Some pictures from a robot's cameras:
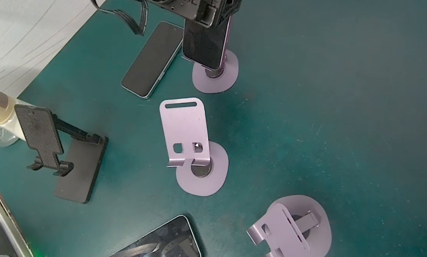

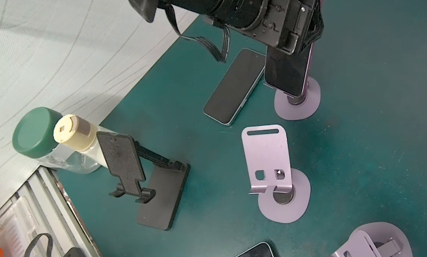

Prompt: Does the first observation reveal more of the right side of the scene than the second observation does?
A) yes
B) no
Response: A

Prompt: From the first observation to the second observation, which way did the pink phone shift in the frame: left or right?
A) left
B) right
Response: B

